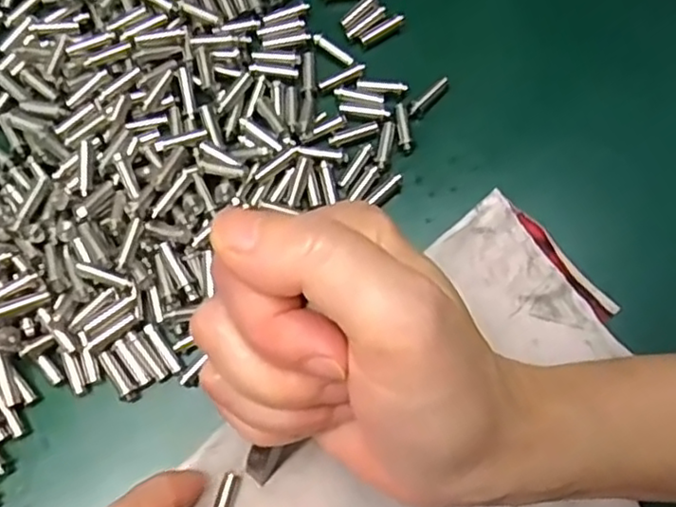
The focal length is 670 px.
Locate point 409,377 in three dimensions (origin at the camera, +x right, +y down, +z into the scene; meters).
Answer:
(0.016, 0.027, 0.147)

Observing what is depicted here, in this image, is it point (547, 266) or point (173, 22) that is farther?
point (173, 22)

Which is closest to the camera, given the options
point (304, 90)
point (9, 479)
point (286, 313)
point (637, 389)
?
point (286, 313)

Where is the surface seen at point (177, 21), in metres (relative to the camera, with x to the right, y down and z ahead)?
(-0.069, -0.100, 0.288)

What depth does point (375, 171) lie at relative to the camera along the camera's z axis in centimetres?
26.4

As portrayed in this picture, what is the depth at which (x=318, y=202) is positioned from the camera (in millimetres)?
262

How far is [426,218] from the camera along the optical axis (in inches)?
10.35

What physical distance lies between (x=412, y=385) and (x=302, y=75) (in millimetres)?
170

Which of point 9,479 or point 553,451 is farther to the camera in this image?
point 9,479

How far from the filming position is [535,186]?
537 mm

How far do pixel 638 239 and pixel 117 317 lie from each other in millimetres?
382

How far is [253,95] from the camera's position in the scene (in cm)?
27.6

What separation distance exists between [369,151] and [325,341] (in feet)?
0.416

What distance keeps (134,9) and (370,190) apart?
12.8cm

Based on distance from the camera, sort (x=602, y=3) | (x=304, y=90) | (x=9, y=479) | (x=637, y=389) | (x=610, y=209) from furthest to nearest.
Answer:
(x=610, y=209), (x=602, y=3), (x=304, y=90), (x=9, y=479), (x=637, y=389)

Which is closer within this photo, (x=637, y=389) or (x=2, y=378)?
(x=637, y=389)

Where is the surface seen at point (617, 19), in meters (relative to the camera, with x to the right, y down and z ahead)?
(0.164, -0.138, 0.395)

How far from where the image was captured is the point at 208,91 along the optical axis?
0.275 meters

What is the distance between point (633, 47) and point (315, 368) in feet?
1.079

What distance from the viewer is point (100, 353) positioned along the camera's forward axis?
24.5 centimetres

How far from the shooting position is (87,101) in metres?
0.271

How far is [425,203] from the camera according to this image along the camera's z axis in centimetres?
26.5
